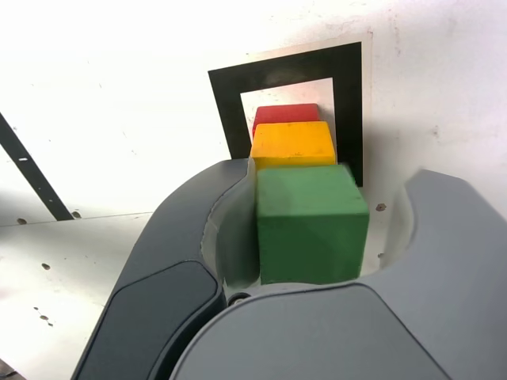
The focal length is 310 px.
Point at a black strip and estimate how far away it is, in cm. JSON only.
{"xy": [57, 205], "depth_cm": 28.9}
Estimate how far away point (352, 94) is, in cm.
20.3
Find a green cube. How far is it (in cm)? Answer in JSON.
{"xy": [312, 209], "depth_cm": 11.3}
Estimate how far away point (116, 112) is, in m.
0.228
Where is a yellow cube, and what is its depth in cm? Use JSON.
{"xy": [282, 144], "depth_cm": 15.3}
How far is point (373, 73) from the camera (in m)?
0.194
